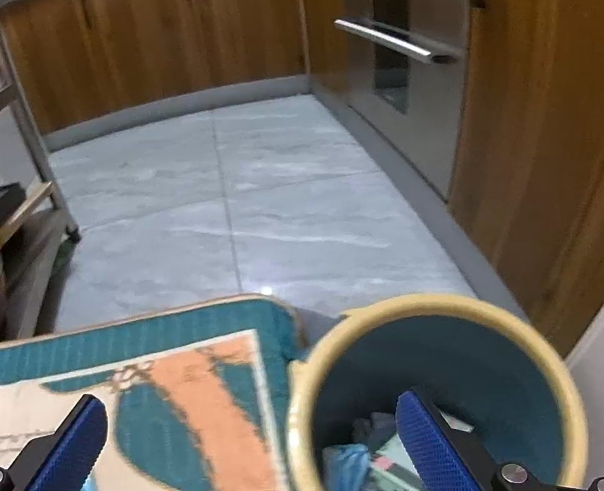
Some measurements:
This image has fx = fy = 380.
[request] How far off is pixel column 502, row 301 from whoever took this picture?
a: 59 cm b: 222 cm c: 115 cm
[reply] a: 59 cm
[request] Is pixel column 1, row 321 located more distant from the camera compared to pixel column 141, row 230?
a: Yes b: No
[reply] b: No
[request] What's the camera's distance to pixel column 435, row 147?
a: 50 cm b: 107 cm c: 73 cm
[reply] c: 73 cm
